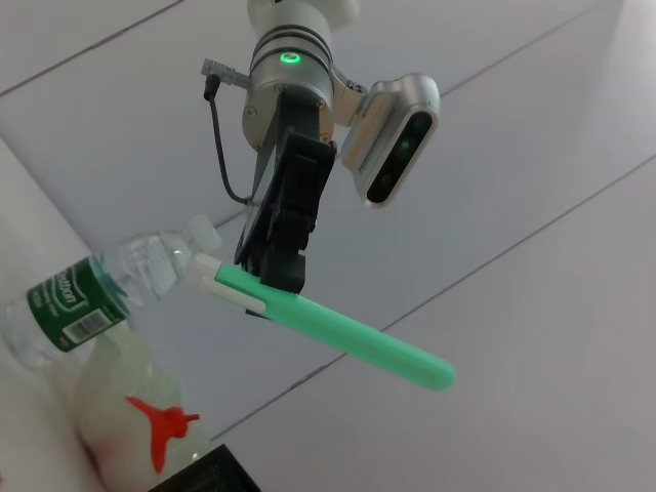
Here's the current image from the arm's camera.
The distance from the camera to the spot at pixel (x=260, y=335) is 0.837 meters.
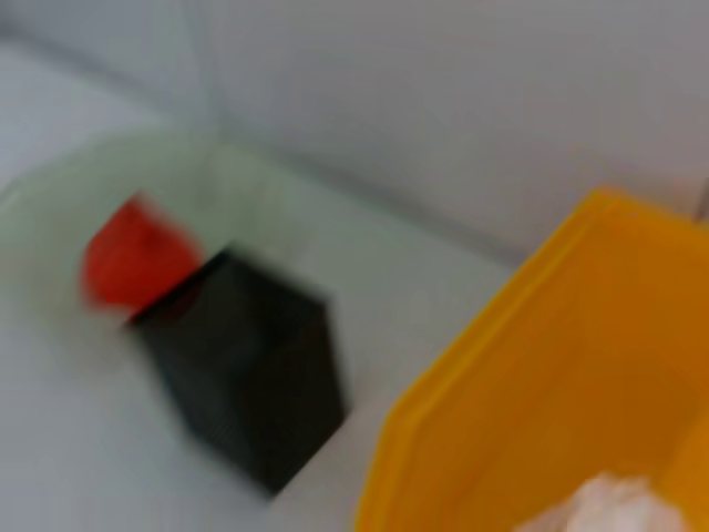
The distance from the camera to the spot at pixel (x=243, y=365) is 0.315 meters.
